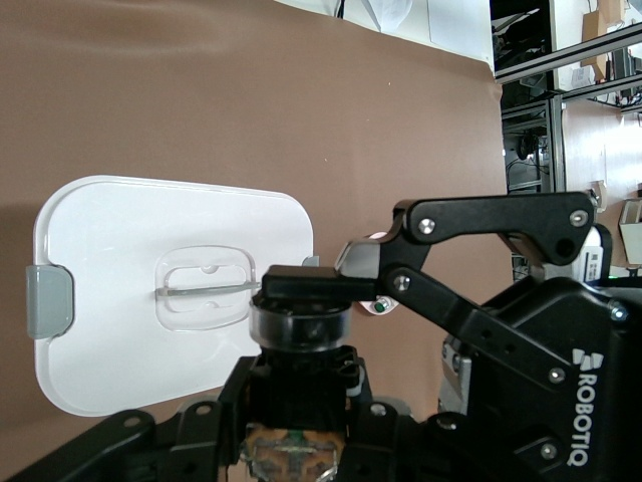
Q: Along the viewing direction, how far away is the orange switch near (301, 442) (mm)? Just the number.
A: 122
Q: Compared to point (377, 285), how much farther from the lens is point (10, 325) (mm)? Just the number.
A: 315
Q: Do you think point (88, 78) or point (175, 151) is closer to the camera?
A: point (88, 78)
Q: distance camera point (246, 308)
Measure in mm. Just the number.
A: 486
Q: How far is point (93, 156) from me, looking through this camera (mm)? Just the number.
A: 505
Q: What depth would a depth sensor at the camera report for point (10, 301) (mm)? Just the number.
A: 449
